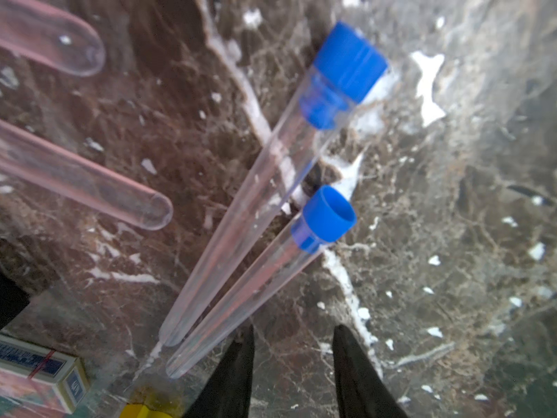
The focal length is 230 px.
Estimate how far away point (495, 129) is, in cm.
6.7
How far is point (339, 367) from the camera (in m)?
0.087
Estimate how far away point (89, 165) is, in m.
0.087
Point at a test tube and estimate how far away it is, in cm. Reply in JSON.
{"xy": [23, 155], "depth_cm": 8.7}
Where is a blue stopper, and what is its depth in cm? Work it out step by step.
Pixel: (328, 218)
Endpoints: (305, 204), (337, 239)
Span in pixels = √((337 - 305)² + (239 - 204)²) = 47 px
Real span ≈ 1.5 cm
Distance = focal length · real span / span in pixels = 230 · 1.5 / 47 = 7.3 cm
